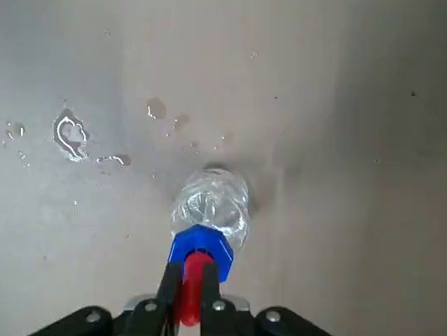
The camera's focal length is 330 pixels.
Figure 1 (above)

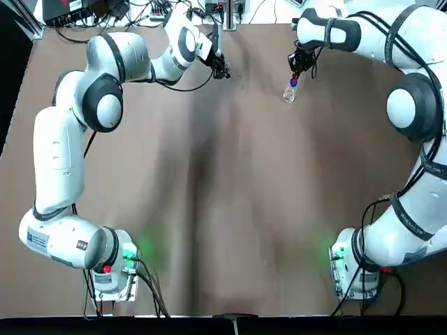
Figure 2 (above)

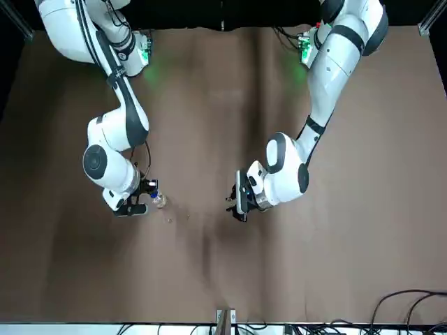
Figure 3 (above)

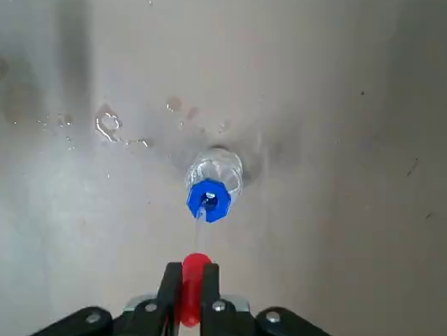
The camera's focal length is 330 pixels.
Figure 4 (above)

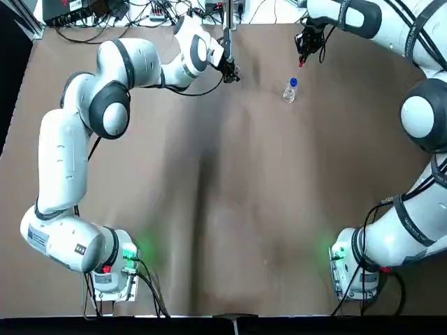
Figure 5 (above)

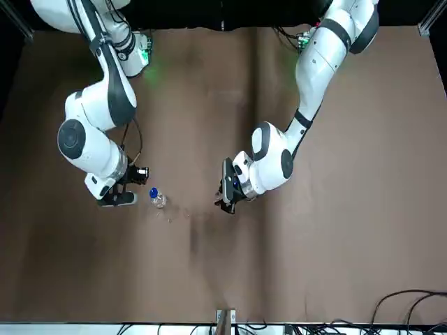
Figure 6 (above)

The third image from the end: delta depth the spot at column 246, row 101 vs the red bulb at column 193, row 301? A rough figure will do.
About 209 mm
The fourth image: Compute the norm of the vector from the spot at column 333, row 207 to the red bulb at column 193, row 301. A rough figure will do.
About 267 mm
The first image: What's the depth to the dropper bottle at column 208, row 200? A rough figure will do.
About 211 mm
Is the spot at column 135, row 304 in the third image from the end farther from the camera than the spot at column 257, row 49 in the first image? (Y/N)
N
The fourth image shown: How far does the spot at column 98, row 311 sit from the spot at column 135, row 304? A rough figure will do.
About 12 mm
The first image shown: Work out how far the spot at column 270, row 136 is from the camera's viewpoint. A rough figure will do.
About 264 mm
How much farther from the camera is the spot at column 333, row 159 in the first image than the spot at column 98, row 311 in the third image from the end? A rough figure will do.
159 mm
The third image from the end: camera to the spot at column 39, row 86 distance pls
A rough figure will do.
About 362 mm
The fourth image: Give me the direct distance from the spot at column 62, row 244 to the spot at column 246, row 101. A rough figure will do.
About 289 mm
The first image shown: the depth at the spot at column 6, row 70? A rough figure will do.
About 266 mm
